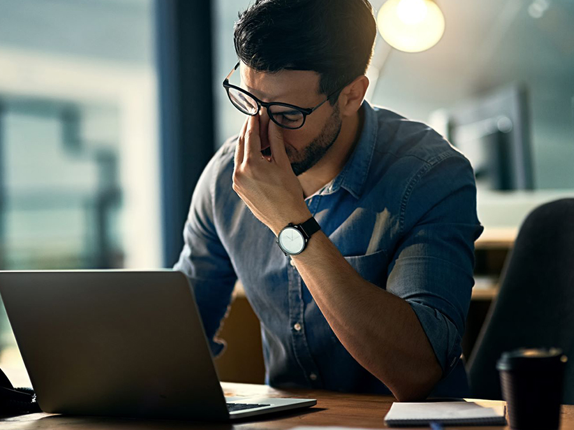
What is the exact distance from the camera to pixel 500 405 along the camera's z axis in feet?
3.42

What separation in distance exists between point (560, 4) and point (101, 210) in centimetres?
229

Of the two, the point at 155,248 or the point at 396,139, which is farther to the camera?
the point at 155,248

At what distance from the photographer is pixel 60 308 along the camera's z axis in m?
1.02

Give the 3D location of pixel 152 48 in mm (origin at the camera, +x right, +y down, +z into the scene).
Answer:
(-563, -699, 3234)

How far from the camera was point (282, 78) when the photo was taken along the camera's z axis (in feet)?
4.54

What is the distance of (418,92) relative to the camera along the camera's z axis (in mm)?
3713

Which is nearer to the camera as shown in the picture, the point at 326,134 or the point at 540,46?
the point at 326,134

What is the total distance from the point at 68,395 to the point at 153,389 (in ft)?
0.49

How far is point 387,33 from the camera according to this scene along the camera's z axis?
262 centimetres

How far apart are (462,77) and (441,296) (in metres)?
2.69

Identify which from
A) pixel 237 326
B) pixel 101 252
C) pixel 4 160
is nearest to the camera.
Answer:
pixel 237 326

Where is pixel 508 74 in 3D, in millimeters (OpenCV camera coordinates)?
(1063, -673, 3696)

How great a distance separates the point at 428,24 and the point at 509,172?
27.4 inches

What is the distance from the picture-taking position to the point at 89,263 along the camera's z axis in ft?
10.8

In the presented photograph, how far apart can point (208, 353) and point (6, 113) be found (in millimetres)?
2205

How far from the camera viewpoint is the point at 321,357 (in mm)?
1477

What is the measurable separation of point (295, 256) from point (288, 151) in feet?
0.82

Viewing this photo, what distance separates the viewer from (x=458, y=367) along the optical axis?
150 cm

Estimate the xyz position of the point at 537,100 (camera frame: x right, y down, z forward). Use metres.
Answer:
(1.18, -0.54, 3.62)

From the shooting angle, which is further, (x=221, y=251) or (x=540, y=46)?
(x=540, y=46)

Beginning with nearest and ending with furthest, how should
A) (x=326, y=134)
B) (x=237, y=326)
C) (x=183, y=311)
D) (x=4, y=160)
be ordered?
(x=183, y=311)
(x=326, y=134)
(x=237, y=326)
(x=4, y=160)

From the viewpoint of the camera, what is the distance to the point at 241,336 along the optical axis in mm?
2293
